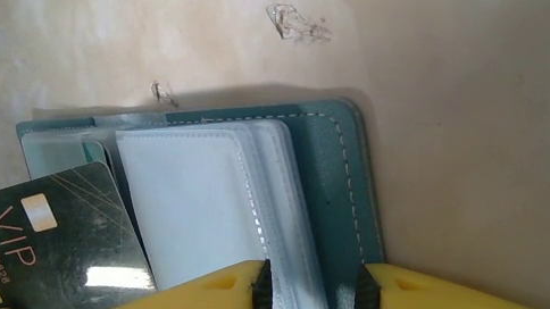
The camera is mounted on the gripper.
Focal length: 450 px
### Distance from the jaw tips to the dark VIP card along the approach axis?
The fingertips would draw even with the dark VIP card after a forward move of 1.4 inches.

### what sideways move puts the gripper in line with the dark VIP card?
Taken left-right from the claw, the dark VIP card is located 3.1 inches left.

